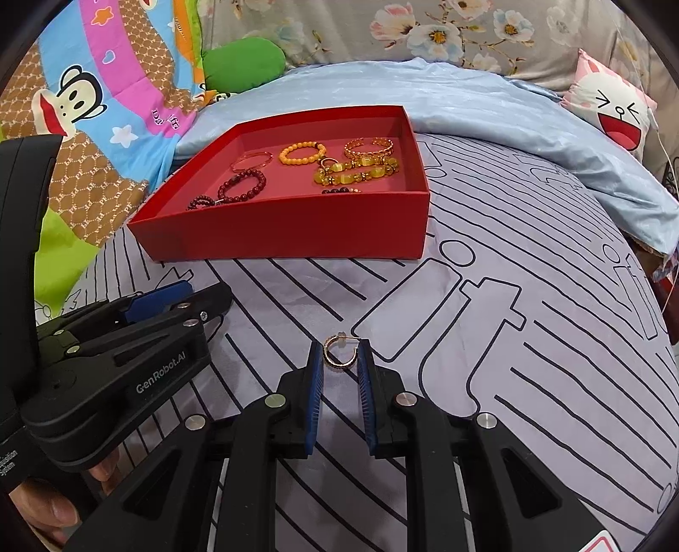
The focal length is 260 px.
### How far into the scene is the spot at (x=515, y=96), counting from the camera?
48.2 cm.

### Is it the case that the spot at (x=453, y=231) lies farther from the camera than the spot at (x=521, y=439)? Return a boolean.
True

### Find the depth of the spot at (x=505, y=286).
14.5 cm.

